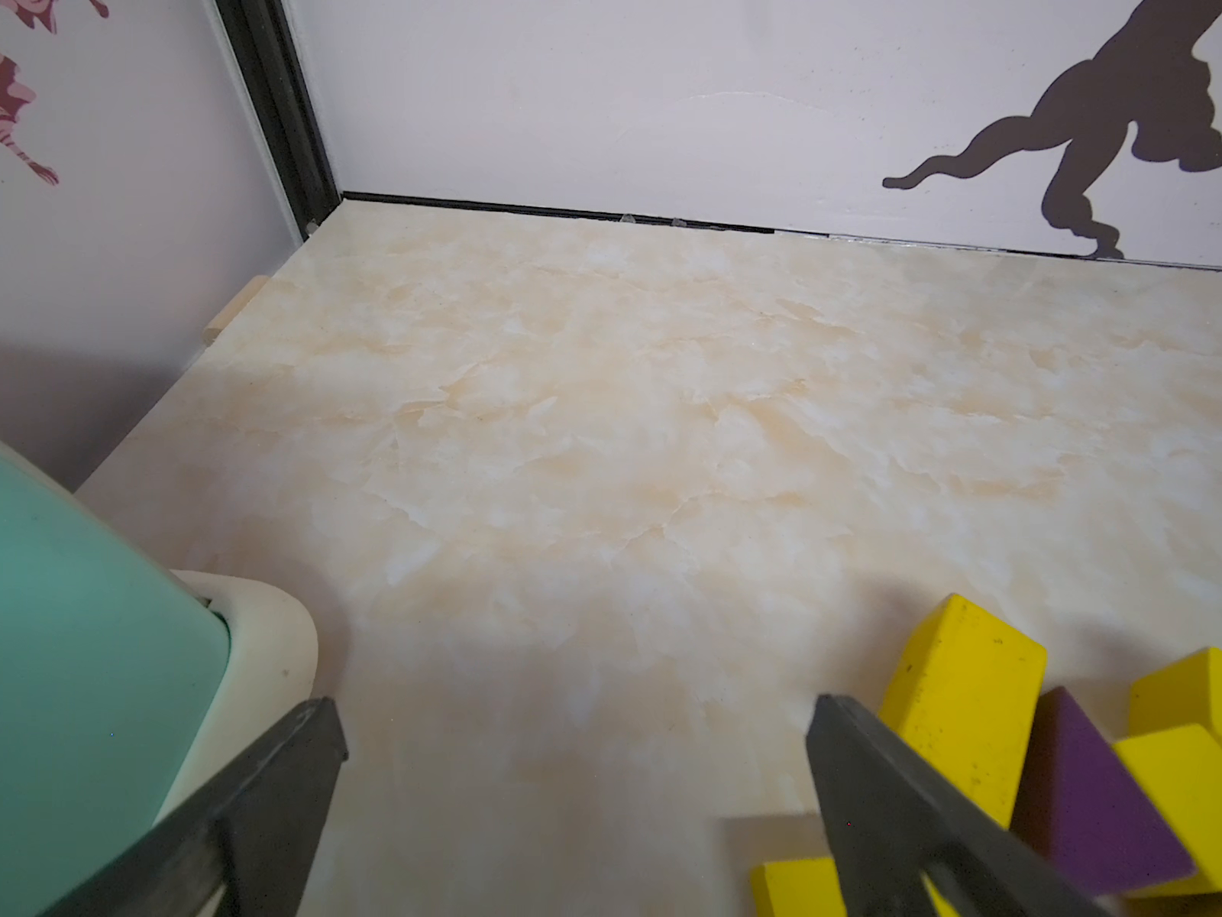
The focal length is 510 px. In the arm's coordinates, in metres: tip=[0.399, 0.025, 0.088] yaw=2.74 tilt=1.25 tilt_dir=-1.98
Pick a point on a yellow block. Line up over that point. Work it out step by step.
Yellow block: pixel (1163, 701)
Where the gripper would land: (566, 821)
Offset right in the image ≈ 0.197 m
Offset up in the image ≈ 0.030 m
Image right, in the arm's axes = (cos(yaw), sin(yaw)) = (cos(2.74), sin(2.74)) = (-0.920, 0.391)
Image up, in the arm's axes = (-sin(yaw), cos(yaw)) = (-0.391, -0.920)
Move = offset right × image right + offset up × image up = 0.197 × (-0.920, 0.391) + 0.030 × (-0.391, -0.920) = (-0.193, 0.049) m
New position = tip + move = (0.399, 0.025) + (-0.193, 0.049) = (0.206, 0.074) m
Distance to move = √((-0.193)² + 0.049²) = 0.199 m
Lined up already (within 0.02 m)? 0.199 ≥ 0.02, so no
